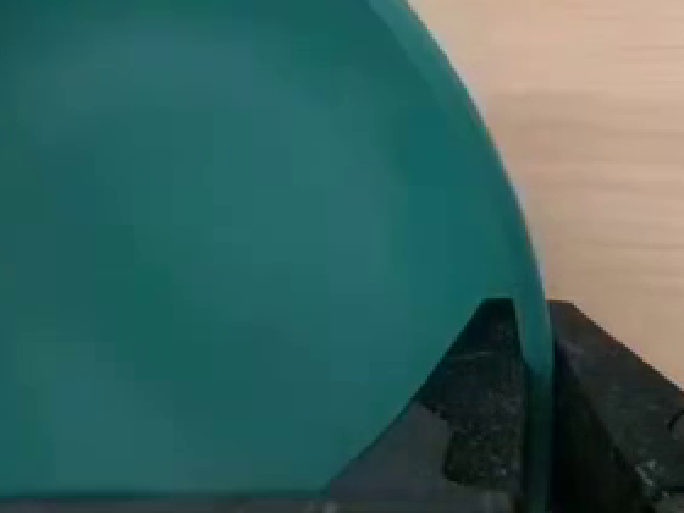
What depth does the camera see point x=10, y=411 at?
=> The picture puts point x=10, y=411 at a depth of 6.2 inches.
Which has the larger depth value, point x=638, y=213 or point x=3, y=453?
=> Comparing point x=638, y=213 with point x=3, y=453, the object at greater depth is point x=638, y=213.
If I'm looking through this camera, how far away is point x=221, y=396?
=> The camera sees point x=221, y=396 at a depth of 5.8 inches.
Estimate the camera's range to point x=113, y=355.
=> From the viewpoint of this photo, point x=113, y=355 is 6.0 inches away.
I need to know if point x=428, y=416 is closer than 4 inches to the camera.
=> Yes.
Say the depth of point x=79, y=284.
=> Measured from the camera, point x=79, y=284 is 5.9 inches away.
